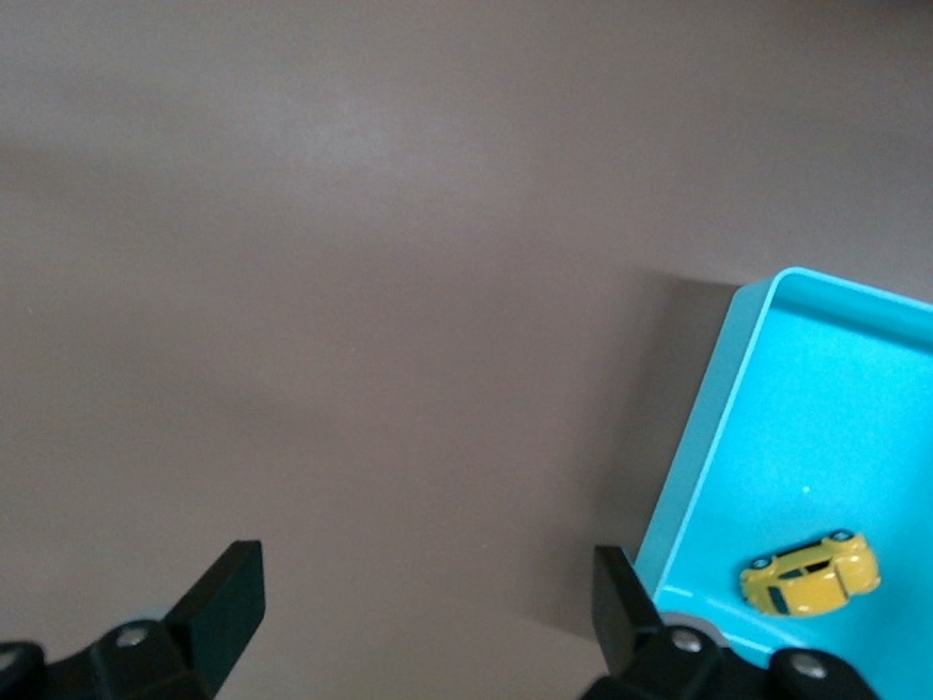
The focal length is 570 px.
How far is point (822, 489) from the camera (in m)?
0.47
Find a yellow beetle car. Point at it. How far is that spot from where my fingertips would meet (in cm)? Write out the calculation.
Where the fingertips would meet: pixel (432, 557), depth ≈ 16.4 cm
Yellow beetle car: pixel (811, 579), depth ≈ 44.6 cm
Ahead = object depth - fingertip depth = 44.6 - 16.4 = 28.2 cm
Right of the fingertips ≈ 28.3 cm
Down from the fingertips ≈ 12.2 cm
Straight-line distance = √(ahead² + right² + down²) = √(28.2² + 28.3² + 12.2²) = 41.8 cm
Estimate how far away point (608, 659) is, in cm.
12.9
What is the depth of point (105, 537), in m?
0.57
